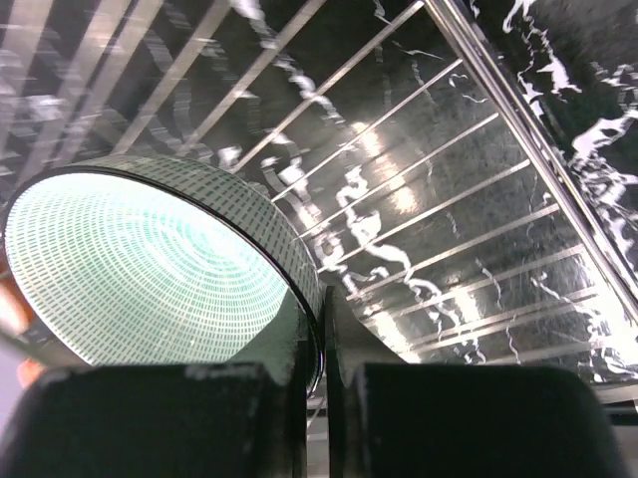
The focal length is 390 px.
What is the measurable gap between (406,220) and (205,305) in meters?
0.147

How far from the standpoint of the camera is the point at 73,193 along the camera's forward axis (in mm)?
122

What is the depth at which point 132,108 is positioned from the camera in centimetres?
26.9

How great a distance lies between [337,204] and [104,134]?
0.608 ft

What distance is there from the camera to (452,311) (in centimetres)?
30.3

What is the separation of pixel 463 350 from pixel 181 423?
33.3 cm

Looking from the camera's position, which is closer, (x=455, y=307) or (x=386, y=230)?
(x=386, y=230)

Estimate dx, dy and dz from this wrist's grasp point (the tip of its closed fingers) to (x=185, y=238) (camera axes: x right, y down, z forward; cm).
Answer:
(-5.5, -2.1, 1.2)

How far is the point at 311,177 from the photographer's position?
0.262 metres

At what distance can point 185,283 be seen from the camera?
17.0cm

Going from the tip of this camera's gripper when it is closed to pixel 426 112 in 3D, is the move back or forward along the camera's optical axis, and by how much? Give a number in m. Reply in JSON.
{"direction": "forward", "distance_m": 0.064}

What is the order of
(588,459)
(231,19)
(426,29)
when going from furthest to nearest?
(231,19)
(426,29)
(588,459)

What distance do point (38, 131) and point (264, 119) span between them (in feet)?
0.670

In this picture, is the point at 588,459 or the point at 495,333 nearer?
the point at 588,459

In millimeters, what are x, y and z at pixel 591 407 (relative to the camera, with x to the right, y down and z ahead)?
(22, 13, 31)

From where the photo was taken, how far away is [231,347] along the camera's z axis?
16.5 centimetres

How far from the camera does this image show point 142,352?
159 millimetres

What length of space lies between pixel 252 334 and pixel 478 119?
0.524 ft

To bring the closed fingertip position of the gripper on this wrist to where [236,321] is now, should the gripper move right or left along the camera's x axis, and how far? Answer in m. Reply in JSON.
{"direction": "left", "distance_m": 0.035}

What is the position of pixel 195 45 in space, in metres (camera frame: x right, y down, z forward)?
(-0.075, -0.116, 0.227)

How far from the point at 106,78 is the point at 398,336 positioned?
11.69 inches

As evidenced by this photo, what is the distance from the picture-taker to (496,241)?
0.827 ft

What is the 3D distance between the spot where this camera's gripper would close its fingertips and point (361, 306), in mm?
187

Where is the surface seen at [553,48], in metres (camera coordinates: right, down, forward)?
(0.107, -0.090, 0.178)

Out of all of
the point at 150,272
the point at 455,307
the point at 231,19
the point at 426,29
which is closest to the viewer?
the point at 150,272

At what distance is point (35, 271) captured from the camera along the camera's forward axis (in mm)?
137

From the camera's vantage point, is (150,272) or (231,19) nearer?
(150,272)
